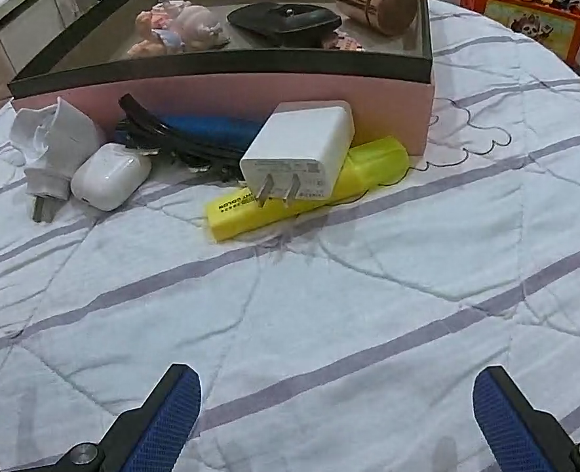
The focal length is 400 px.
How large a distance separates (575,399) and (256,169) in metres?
0.164

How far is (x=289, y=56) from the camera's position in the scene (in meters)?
0.181

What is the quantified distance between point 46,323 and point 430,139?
0.735ft

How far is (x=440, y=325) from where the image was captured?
147 millimetres

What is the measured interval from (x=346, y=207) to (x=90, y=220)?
0.140 meters

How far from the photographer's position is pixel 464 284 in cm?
15.7

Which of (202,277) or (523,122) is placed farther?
(523,122)

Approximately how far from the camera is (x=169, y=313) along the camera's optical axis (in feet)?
0.546

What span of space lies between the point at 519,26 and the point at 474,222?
0.937 metres

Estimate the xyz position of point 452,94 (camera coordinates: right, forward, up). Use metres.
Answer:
(0.103, 0.238, 0.094)

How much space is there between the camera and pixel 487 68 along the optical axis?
0.255 m

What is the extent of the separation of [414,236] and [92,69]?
0.666 feet

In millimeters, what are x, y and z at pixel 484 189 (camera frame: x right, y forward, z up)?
(98, 187, 25)

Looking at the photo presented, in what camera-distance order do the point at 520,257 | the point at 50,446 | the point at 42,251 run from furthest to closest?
the point at 42,251
the point at 520,257
the point at 50,446

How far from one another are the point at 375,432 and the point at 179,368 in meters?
0.071

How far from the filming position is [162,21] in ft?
0.897

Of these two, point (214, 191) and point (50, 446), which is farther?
point (214, 191)

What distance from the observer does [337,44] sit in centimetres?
23.9

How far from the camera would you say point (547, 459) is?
6.1cm

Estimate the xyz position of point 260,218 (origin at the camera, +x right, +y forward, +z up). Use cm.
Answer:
(-1.4, 18.6, 0.8)

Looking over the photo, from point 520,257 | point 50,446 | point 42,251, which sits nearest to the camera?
point 50,446

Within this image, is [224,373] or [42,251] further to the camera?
[42,251]

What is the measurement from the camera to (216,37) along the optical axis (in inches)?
11.13
